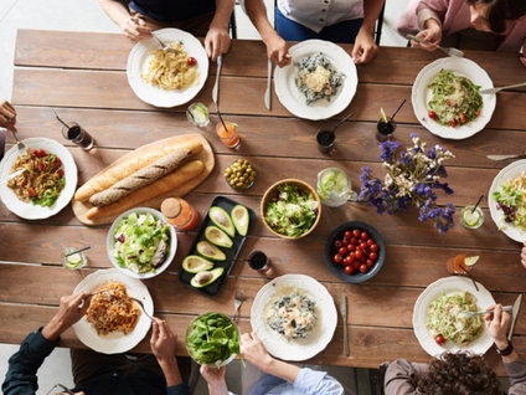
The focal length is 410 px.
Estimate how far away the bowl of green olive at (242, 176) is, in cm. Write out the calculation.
Opposite edges: (232, 162), (249, 187)
Real size across the line of sight ≈ 15.3 cm
Size in pixels = sqrt((249 - 232)^2 + (187 - 162)^2) = 30 px
Depth = focal length * real size / size in pixels = 410 * 15.3 / 30 = 209.1 cm
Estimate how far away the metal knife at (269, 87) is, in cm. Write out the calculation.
Opposite edges: (269, 59), (267, 109)
Real size across the line of sight ≈ 26.4 cm
Size in pixels = sqrt((269 - 267)^2 + (109 - 59)^2) = 50 px
Depth = focal length * real size / size in pixels = 410 * 26.4 / 50 = 216.5 cm
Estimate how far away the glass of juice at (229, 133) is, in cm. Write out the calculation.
Opposite edges: (228, 121), (228, 148)
Real size across the line of sight ≈ 13.5 cm
Size in pixels = 148 - 121 = 27 px
Depth = focal length * real size / size in pixels = 410 * 13.5 / 27 = 205.0 cm
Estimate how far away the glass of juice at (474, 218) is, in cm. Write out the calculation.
Opposite edges: (472, 205), (472, 229)
Real size across the line of sight ≈ 11.8 cm
Size in pixels = 229 - 205 = 24 px
Depth = focal length * real size / size in pixels = 410 * 11.8 / 24 = 201.6 cm
